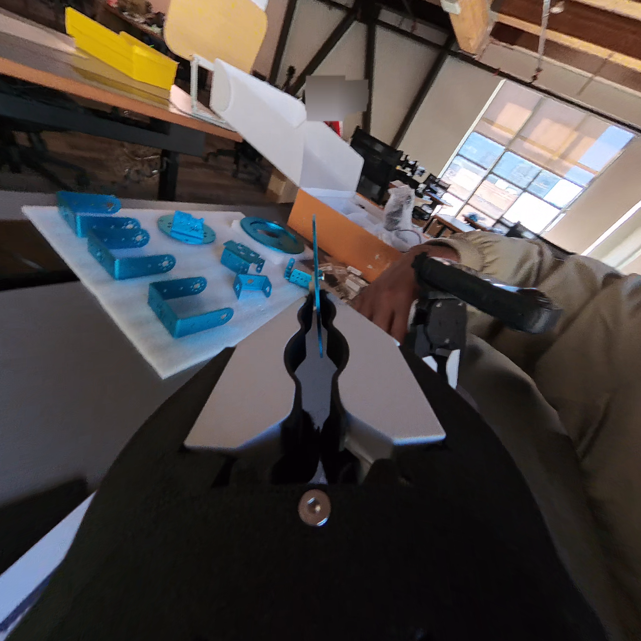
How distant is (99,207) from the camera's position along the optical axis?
1.126ft

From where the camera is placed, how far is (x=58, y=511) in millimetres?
150

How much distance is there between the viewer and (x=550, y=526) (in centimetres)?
29.4

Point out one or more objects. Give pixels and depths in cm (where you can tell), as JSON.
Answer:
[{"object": "small screw", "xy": [320, 276]}, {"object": "white foam sheet", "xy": [115, 311], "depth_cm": 25.4}, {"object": "thin blue metal plate", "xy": [315, 257], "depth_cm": 13.5}]

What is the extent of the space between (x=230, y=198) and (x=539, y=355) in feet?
8.742

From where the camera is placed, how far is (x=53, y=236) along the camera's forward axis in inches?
11.44

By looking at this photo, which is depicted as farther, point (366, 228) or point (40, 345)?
point (366, 228)

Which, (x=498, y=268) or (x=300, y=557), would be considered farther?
(x=498, y=268)

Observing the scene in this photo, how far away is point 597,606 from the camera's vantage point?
0.812ft

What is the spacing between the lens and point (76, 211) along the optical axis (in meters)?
0.326

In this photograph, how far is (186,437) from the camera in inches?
2.58

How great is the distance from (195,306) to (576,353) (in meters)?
0.532

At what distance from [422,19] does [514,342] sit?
23.504 ft

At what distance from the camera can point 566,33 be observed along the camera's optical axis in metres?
3.687

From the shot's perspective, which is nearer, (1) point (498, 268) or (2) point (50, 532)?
(2) point (50, 532)

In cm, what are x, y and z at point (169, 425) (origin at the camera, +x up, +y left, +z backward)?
(-2.7, 3.9, -6.8)

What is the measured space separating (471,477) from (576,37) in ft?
20.674

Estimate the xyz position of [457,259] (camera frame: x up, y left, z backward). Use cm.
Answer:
(7.2, -16.2, -31.6)
